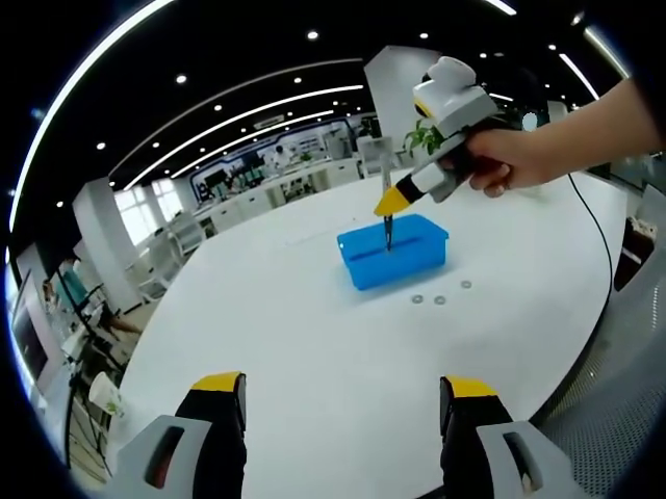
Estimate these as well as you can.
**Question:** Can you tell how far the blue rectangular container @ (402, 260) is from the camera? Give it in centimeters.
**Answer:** 31.9 centimeters

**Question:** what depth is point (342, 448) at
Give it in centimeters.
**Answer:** 15.0 centimeters

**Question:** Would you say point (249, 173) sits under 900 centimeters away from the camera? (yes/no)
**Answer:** yes

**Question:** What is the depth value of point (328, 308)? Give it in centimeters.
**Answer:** 32.3 centimeters

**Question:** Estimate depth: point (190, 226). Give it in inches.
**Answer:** 89.3 inches

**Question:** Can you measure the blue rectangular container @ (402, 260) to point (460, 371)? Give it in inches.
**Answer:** 7.2 inches

